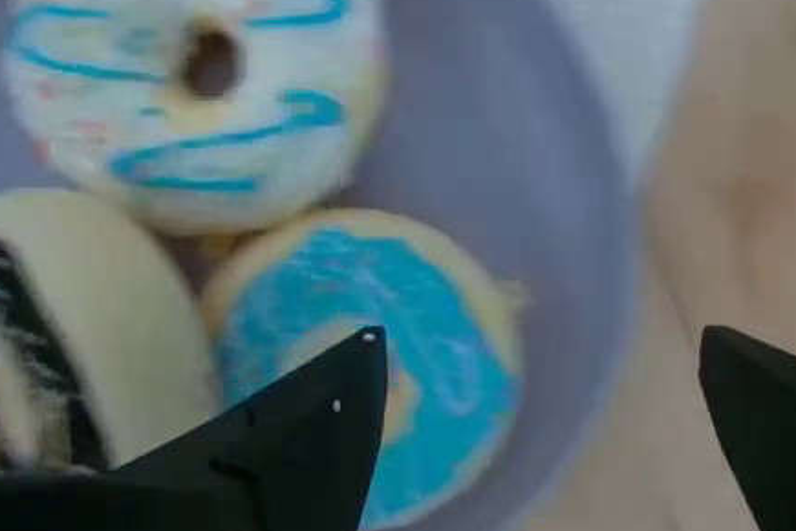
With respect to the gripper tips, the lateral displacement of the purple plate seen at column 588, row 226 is 15 millimetres to the right.
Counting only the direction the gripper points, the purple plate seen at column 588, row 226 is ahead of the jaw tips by 49 millimetres.
